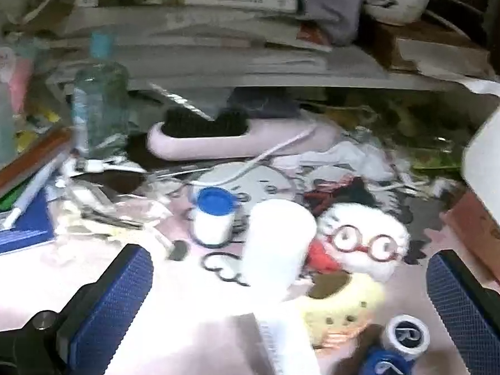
Operator: Does the pink hairbrush fail to be farther from the camera than the white cup?
Robot: No
Operator: Leaving out the nearer of the white cup and the pink hairbrush to the camera, is the pink hairbrush the one left?
Robot: Yes
Operator: If the yellow plush must leave the photo by the nearest side, which way does it travel, left or right?
Robot: Right
Operator: After a 90-degree counterclockwise rotation of the image, is the blue-capped jar positioned below or above the yellow plush?
Robot: Below
Operator: Using top-left origin pixel coordinates, which of the pink hairbrush or the yellow plush has the maximum vertical coordinate?
Robot: The yellow plush
